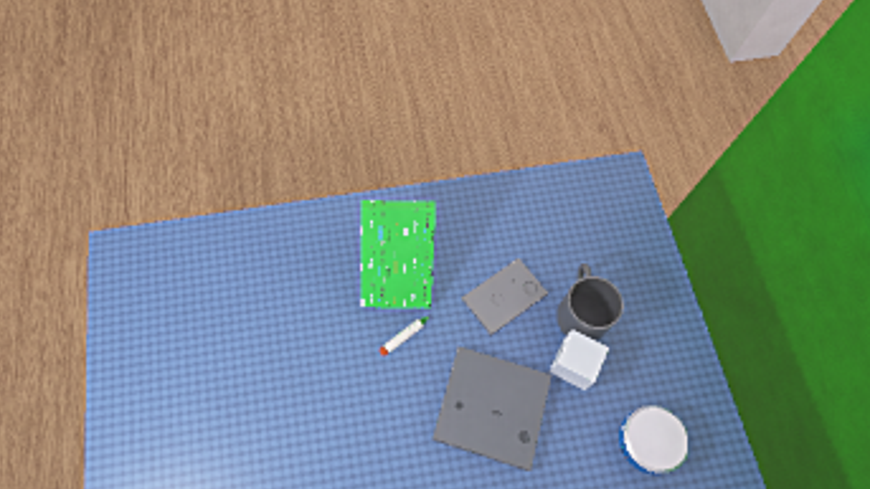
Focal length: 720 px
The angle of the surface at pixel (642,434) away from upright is 89 degrees.
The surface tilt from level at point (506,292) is 2 degrees.
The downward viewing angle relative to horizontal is 67 degrees.
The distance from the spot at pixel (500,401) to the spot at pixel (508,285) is 0.172 meters.
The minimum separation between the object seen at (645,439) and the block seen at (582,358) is 0.062 meters.
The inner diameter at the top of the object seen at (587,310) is 0.069 meters.
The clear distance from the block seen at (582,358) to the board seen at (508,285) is 0.065 meters.
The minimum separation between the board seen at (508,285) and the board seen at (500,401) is 0.033 meters.
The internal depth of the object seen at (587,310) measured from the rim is 0.069 meters.
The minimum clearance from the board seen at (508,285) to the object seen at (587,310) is 0.021 meters.
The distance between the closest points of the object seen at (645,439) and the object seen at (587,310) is 0.106 meters.
